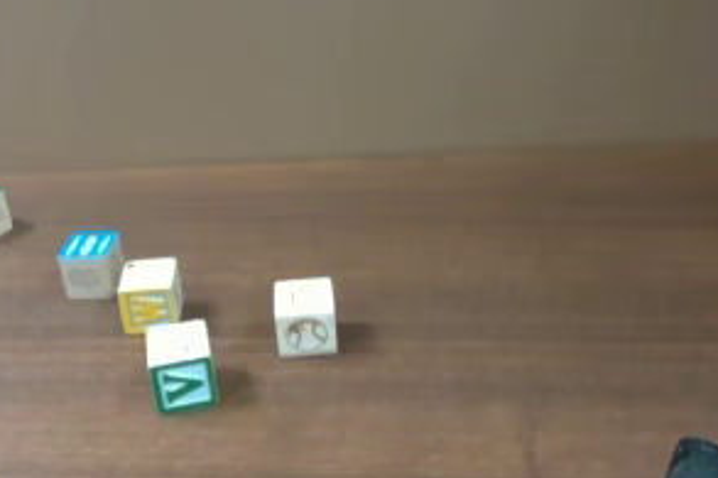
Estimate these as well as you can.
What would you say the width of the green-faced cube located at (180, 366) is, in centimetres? 2.8 centimetres
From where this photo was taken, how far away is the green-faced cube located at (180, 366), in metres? 0.369 metres
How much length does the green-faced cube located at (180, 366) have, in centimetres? 4.0 centimetres
